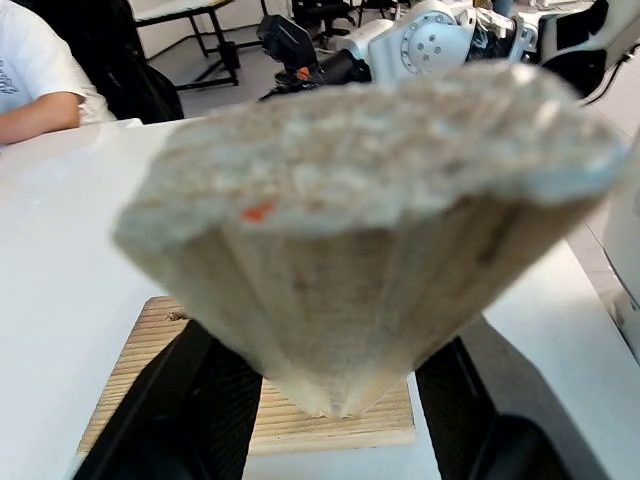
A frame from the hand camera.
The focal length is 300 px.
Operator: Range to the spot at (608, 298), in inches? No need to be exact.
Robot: 10
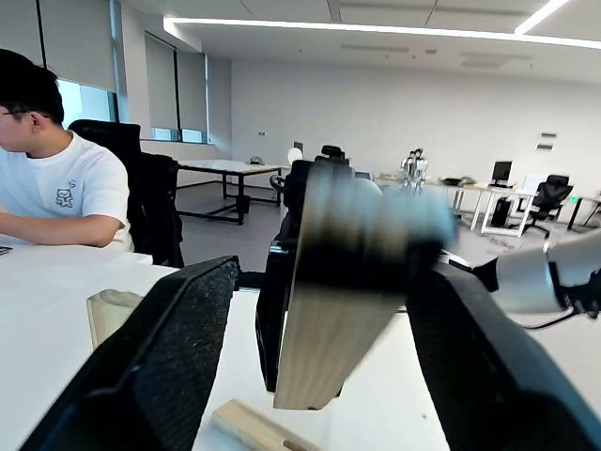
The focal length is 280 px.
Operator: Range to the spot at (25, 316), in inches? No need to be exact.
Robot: 20
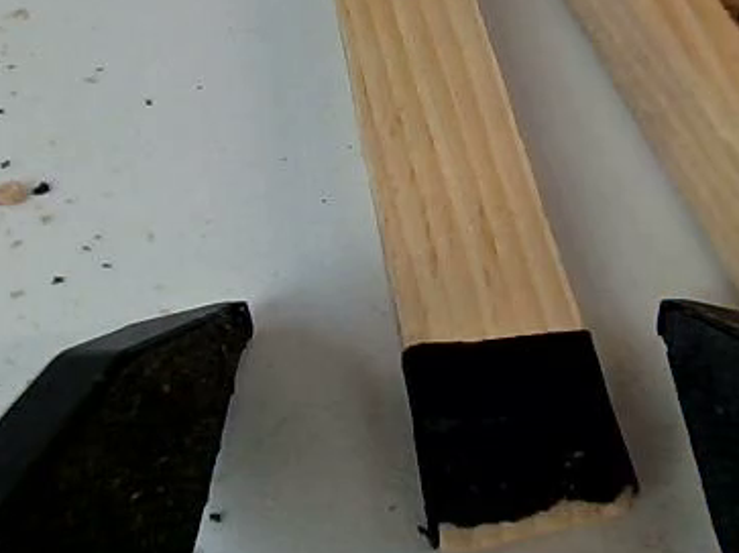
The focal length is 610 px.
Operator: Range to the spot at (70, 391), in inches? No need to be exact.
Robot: 3
